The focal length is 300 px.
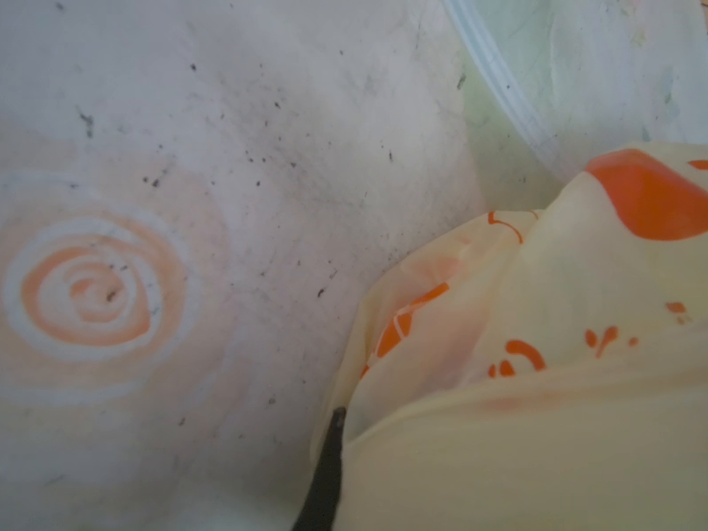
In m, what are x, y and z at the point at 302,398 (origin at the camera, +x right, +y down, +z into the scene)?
(-0.017, 0.042, 0.101)

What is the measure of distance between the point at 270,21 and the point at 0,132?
0.073 m

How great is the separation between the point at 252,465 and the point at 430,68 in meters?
0.152

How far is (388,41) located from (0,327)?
0.457 ft

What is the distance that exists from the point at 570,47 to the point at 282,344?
0.224 metres

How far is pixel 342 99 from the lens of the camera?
10.4cm

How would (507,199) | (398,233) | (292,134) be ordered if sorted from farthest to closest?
1. (507,199)
2. (398,233)
3. (292,134)

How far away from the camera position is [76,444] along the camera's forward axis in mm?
73

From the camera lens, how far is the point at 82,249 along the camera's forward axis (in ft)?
0.236

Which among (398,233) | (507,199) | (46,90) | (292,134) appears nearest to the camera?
(46,90)

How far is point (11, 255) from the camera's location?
0.066 m

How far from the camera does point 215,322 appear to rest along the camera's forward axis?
3.43 inches

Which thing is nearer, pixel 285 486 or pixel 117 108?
pixel 117 108

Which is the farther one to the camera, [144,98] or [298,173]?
[298,173]

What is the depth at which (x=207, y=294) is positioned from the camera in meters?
0.086

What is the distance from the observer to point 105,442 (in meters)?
0.076

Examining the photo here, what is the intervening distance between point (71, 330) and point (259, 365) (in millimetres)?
47

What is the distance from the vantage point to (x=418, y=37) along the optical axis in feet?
0.392

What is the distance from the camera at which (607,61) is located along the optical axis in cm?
19.8

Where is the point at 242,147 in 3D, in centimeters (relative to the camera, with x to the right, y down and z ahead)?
(-3.4, -3.3, 8.9)

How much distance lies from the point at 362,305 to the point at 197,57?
0.288 feet

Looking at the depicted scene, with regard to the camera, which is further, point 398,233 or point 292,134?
point 398,233

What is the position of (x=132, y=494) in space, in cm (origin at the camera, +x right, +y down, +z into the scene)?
(-5.8, 5.6, 7.9)
